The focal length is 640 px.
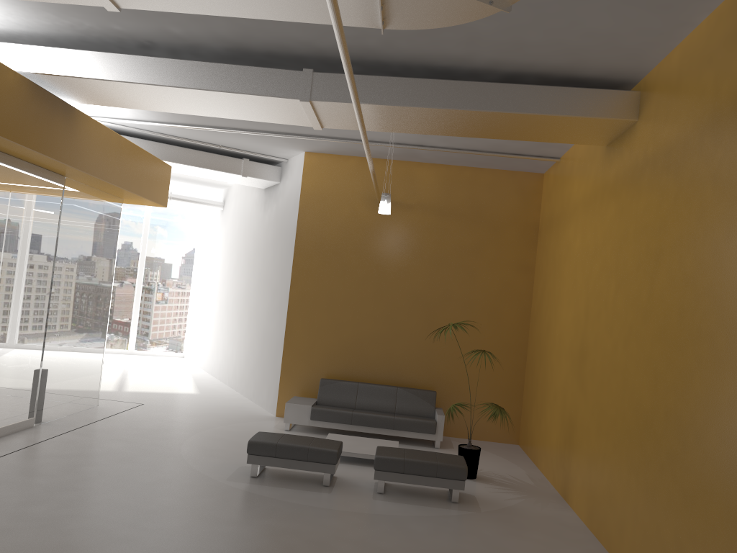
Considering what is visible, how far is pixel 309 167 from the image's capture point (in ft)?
35.6

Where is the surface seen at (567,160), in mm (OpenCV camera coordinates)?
(2823, -1639, 9055)

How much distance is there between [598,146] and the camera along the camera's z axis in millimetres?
7551

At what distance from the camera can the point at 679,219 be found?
504cm

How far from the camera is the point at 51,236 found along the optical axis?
8.25m

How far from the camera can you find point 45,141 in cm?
705

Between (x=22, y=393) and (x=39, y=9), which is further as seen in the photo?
(x=22, y=393)

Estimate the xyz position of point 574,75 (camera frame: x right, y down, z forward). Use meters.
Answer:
(2.05, -1.99, 6.35)

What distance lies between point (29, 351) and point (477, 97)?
20.4 ft

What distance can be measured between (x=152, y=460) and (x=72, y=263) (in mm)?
3189

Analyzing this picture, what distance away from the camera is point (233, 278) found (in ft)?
46.3

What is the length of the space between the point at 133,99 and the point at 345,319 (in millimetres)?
4996

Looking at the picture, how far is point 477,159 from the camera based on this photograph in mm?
10155

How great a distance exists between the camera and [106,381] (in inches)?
488

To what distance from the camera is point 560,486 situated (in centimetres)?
769

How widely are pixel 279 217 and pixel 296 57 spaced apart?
5.28 meters

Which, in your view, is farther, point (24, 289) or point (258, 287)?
point (258, 287)

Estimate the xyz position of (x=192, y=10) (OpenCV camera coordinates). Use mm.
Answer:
(-1336, -2019, 4847)

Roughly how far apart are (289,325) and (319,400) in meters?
1.41

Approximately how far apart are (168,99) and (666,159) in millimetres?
5077

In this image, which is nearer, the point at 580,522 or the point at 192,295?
the point at 580,522

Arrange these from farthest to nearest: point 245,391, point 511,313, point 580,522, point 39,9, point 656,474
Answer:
point 245,391 → point 511,313 → point 580,522 → point 39,9 → point 656,474

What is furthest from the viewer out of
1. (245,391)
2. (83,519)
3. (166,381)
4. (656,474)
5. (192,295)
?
(192,295)
